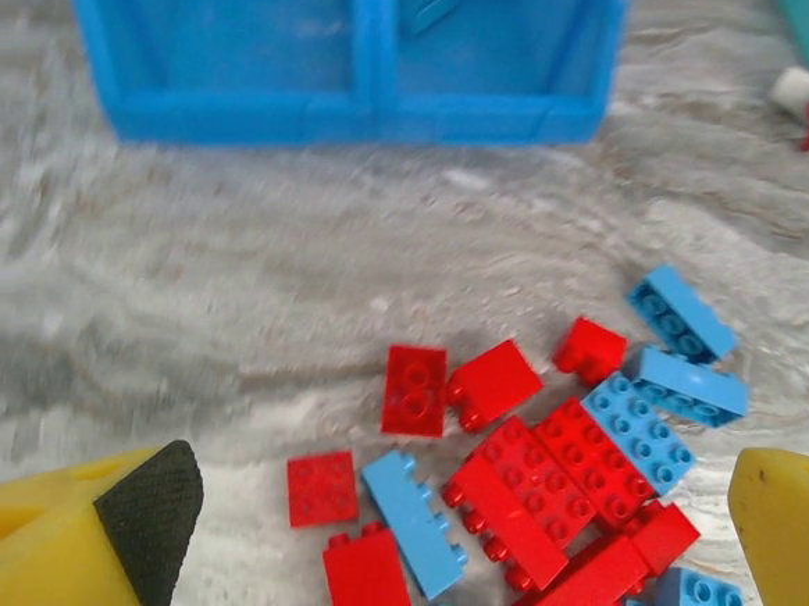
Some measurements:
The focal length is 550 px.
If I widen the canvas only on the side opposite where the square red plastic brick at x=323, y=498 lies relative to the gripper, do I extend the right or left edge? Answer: right
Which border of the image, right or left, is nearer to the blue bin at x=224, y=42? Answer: left
